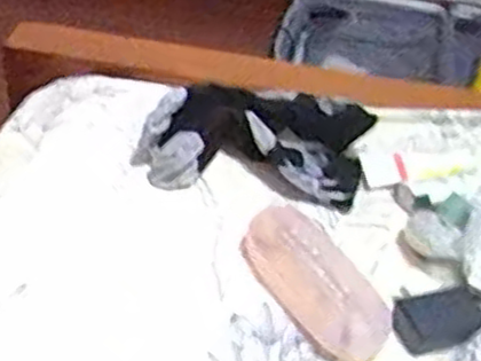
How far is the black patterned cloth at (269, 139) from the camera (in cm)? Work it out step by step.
Opposite edges: (139, 137), (361, 163)
Real size ≈ 21.0 cm
Size in the image = sqrt((361 - 139)^2 + (163 - 137)^2) = 224 px
Focal length ≈ 820 px
Distance = focal length * real size / size in the image = 820 * 21.0 / 224 = 76.9 cm
